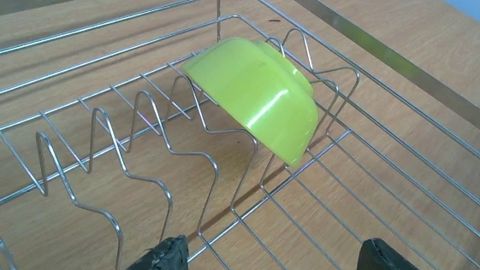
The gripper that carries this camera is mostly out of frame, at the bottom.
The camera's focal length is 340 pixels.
sideways move needed to align with the lime green bowl located at (257, 85), in cm?
Left 1.1cm.
wrist cam: the lime green bowl located at (257, 85) above or below the jaws' center line, how far
Measure in cm.
Up 0.8cm.
Tool tip moves 20cm along its heading. Still short of the dish rack located at (275, 255) afterwards?
[1] No
[2] Yes
[1]
